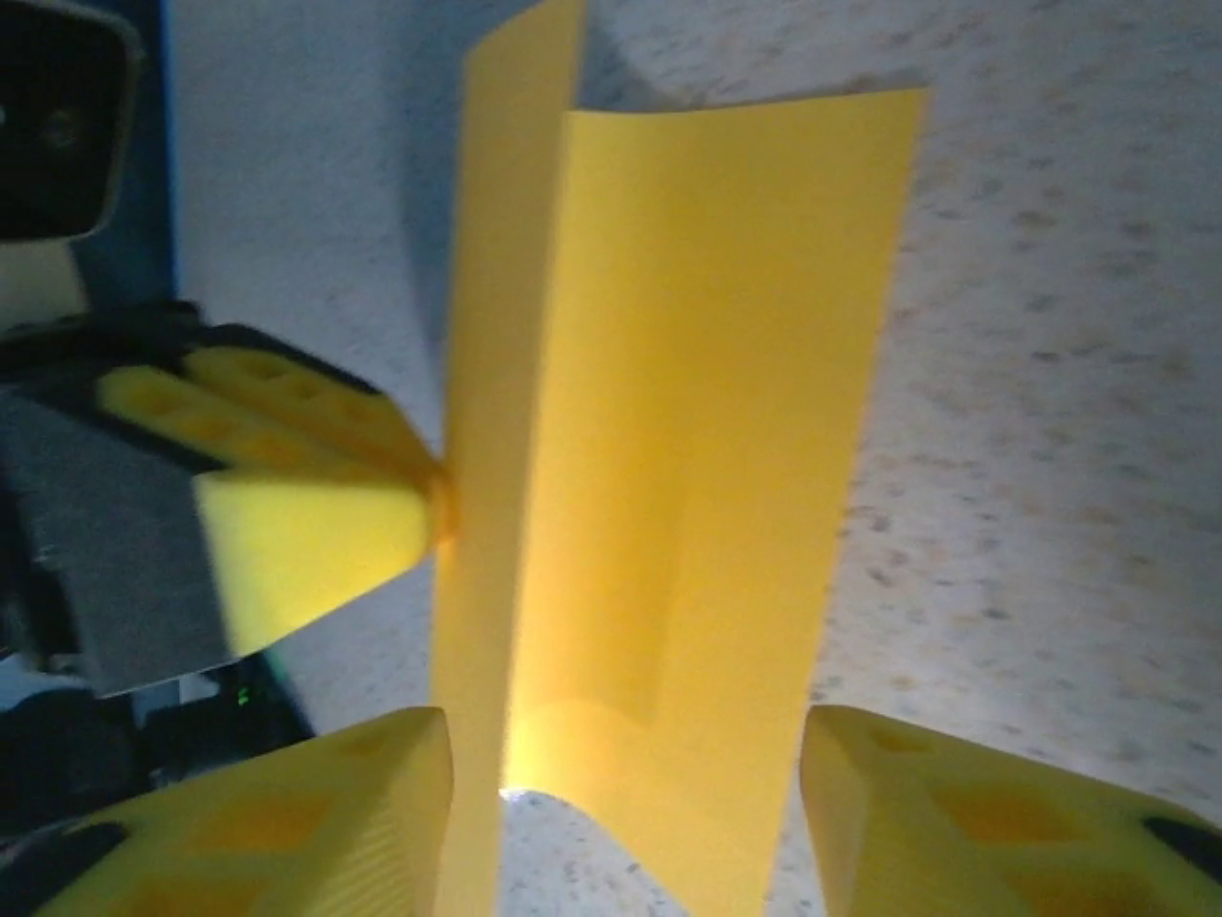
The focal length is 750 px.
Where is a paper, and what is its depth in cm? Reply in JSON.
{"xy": [669, 306], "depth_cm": 17.6}
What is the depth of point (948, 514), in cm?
12.9
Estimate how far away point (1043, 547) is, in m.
0.117
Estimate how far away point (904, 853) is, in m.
0.062
